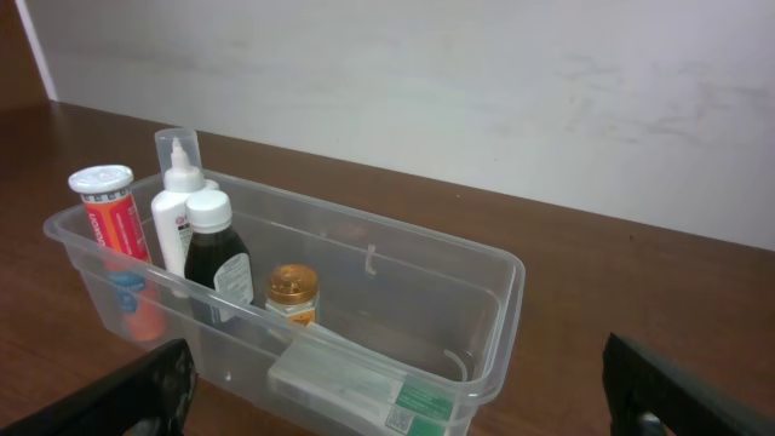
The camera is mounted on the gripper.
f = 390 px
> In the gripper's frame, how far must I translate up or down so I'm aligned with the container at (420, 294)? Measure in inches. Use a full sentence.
The TCP, moving up or down in the tool frame to center on the container at (420, 294), needs to go 4.5 in down.
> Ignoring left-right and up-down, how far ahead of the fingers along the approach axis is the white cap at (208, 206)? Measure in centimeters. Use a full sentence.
The white cap at (208, 206) lies ahead of the gripper tips, along the gripper axis, by 18.5 cm.
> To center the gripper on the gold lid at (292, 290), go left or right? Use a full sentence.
Aligning the TCP with the gold lid at (292, 290) requires a shift to the left.
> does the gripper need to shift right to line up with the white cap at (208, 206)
no
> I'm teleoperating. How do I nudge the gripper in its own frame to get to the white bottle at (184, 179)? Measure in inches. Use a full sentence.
The hand-frame displacement from the fingertips to the white bottle at (184, 179) is 6.3 in to the left, 1.3 in down and 8.8 in forward.
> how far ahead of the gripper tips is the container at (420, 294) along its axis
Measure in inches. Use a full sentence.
In the pointing direction, the distance still to close between the jaws and the container at (420, 294) is 7.3 in.
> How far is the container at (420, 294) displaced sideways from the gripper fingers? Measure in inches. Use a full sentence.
In the left-right direction, the container at (420, 294) is displaced from the claw by 1.1 in to the right.
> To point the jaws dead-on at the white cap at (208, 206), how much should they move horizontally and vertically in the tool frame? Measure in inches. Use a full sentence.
In the gripper frame, pointing the fingers straight at the white cap at (208, 206) calls for a shift of 5.0 in to the left and 1.5 in down.
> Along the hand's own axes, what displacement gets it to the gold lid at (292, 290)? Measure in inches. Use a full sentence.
In the end effector's own frame, reaching the gold lid at (292, 290) takes a move of 2.9 in to the left, 4.2 in down and 7.2 in forward.
